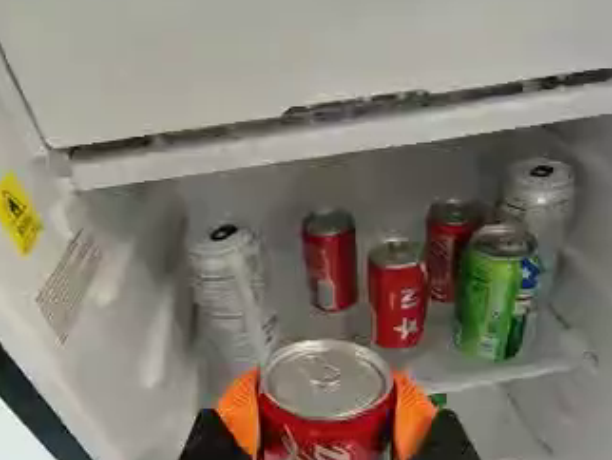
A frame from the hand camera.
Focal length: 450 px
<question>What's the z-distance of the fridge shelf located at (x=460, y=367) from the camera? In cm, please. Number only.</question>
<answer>41.1</answer>
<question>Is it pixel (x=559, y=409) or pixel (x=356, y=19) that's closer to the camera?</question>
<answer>pixel (x=356, y=19)</answer>
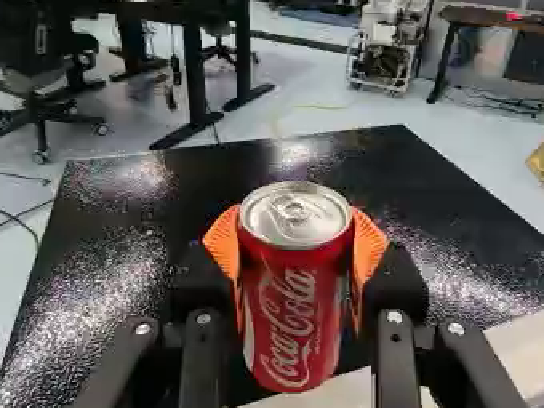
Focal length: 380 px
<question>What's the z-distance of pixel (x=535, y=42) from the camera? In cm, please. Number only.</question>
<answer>260.2</answer>
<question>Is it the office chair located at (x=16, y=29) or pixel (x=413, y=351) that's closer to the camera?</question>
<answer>pixel (x=413, y=351)</answer>
